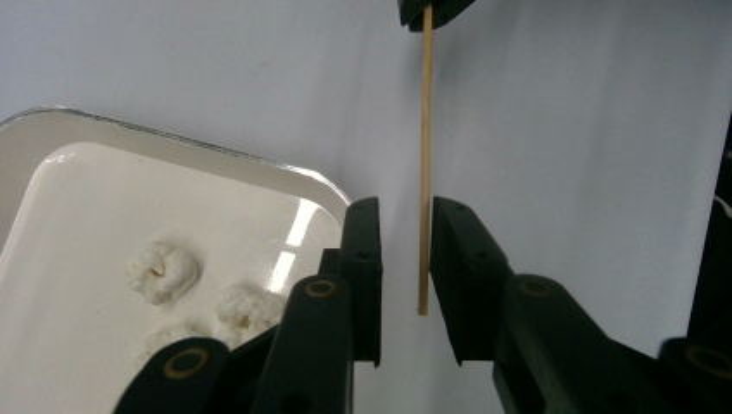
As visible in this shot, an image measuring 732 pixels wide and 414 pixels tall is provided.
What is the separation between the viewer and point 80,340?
14.5 centimetres

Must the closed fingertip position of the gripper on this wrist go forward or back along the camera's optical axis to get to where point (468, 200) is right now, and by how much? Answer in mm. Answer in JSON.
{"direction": "forward", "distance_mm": 36}

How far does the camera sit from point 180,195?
0.491 feet

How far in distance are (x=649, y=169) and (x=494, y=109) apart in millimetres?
66

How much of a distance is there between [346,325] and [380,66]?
12.4 cm

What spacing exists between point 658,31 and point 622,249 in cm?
9.2

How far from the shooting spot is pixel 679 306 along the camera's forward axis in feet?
0.467

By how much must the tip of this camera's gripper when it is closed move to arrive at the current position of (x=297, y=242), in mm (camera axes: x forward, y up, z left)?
(33, -6, 36)

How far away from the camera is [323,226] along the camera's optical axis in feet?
0.483

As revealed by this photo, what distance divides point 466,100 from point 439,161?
2.8 centimetres

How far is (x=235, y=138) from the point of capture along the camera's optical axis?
0.155 meters

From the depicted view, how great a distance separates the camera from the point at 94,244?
0.488 feet

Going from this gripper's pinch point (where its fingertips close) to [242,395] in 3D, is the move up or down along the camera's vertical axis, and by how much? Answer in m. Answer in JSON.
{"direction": "down", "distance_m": 0.022}

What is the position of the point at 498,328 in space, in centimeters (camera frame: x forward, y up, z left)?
(7.1, -2.3, -2.5)

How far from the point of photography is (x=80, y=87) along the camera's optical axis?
15.9 cm

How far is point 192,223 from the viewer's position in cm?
14.8

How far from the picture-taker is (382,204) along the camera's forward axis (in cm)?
15.0

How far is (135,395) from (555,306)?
66mm

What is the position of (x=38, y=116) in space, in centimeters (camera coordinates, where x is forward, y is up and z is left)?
(13.8, 3.4, 12.1)

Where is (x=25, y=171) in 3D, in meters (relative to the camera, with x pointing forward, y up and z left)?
(0.149, 0.014, 0.137)

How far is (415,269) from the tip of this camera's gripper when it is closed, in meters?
0.039

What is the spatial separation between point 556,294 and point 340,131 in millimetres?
109
